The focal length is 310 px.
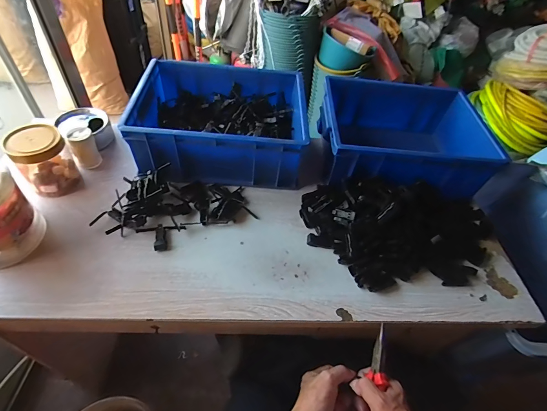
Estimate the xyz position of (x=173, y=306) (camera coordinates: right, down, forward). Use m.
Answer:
(-0.152, 0.154, 0.471)

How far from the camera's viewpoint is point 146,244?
1.756 ft

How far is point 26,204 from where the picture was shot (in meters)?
0.489

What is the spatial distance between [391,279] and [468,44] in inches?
86.14

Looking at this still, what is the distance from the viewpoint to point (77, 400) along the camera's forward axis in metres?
1.030

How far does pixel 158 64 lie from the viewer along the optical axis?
69.1 cm

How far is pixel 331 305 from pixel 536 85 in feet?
5.815

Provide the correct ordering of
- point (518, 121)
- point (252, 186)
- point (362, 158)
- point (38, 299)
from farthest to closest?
point (518, 121) > point (252, 186) > point (362, 158) > point (38, 299)

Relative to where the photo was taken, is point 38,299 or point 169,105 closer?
point 38,299

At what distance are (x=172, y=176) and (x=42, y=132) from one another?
0.227 m

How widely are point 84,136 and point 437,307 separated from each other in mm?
713

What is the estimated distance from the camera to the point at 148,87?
641mm

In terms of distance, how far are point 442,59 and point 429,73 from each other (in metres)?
0.142

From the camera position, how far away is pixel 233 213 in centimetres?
58.9

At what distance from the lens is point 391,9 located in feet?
6.658

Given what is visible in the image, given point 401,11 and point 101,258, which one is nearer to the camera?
point 101,258

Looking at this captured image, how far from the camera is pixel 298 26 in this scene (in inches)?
57.50

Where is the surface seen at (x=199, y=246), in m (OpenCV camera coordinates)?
(-0.130, 0.073, 0.545)

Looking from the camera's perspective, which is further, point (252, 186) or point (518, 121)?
point (518, 121)

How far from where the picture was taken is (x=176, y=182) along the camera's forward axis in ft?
2.026

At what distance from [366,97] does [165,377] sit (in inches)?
41.92

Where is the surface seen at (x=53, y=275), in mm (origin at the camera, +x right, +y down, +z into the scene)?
(-345, 109, 485)

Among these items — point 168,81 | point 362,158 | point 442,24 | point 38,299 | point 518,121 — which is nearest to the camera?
point 38,299
